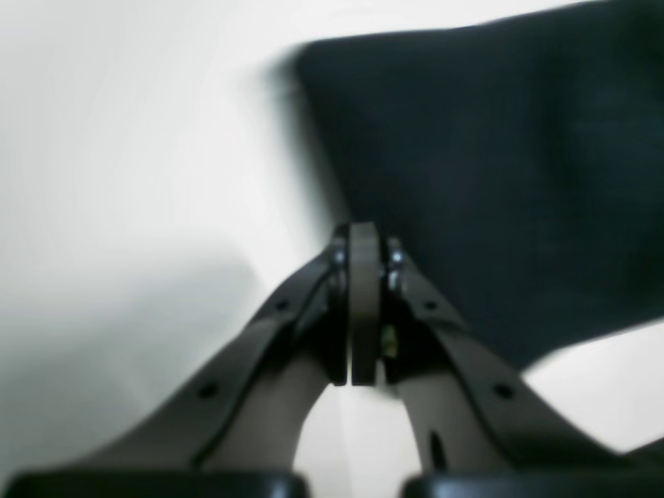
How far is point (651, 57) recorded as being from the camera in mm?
189

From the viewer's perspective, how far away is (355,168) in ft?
0.59

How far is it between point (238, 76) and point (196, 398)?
16.2 centimetres

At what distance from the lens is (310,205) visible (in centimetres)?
17.8

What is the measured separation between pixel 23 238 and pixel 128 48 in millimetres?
100

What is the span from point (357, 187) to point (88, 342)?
0.14 meters

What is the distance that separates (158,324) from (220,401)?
12.9cm

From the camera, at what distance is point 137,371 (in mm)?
173

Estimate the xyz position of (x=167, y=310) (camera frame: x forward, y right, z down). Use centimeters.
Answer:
(17.6, -7.4, 2.8)

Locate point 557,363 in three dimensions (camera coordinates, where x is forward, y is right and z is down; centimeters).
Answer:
(17.4, 11.0, 5.6)

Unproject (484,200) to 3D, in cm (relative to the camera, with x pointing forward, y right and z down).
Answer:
(17.9, 7.5, -2.4)

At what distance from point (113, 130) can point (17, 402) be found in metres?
0.13

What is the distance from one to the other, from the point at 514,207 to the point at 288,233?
0.366ft

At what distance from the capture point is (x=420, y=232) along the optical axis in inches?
6.84

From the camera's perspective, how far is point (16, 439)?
171 mm

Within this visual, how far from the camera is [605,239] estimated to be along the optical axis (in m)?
0.18

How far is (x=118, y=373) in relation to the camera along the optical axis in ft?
0.57

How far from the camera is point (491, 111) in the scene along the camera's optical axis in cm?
18.3
